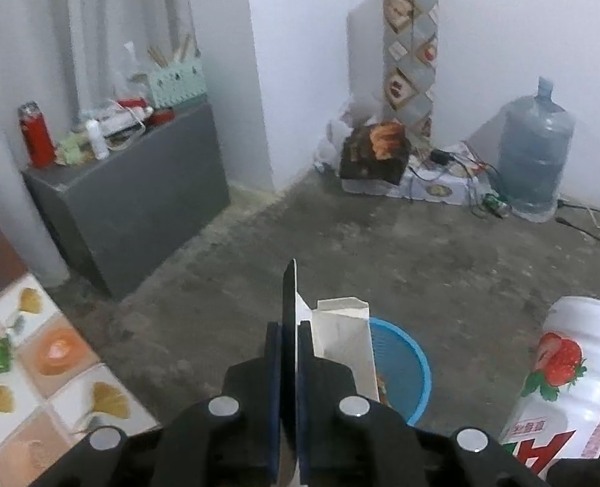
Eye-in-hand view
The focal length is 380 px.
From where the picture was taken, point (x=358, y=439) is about 7.1 cm away.
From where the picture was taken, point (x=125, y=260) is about 100.8 cm away.
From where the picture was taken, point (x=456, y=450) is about 6.4 cm away.
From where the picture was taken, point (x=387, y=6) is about 107.3 cm away.
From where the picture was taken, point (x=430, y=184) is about 123.7 cm away.
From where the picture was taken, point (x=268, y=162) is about 128.8 cm away.
